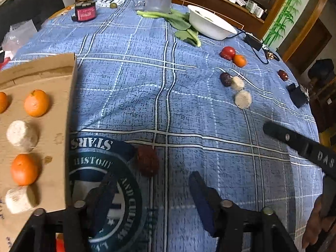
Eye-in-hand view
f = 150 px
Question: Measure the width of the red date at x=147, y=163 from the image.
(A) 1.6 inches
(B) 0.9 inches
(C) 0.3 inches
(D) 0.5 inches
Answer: B

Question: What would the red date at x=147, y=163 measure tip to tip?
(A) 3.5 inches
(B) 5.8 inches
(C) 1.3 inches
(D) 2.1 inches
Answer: C

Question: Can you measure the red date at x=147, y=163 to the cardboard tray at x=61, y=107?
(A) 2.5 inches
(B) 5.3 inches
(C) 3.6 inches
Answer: B

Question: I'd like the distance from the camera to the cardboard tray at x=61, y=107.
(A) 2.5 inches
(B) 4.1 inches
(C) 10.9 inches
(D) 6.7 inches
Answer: D

